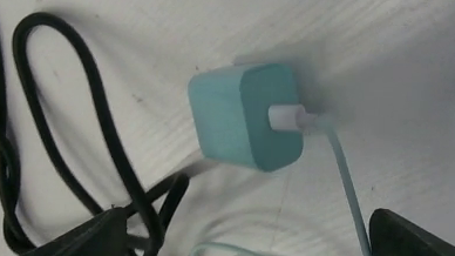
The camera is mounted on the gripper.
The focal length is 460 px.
Lateral shift needed to align the end effector with the teal charger, in cm? Positive means right.
=> -0.6
After a 2.2 cm push forward along its pointing axis, is the end effector still shy of the teal charger?
=> yep
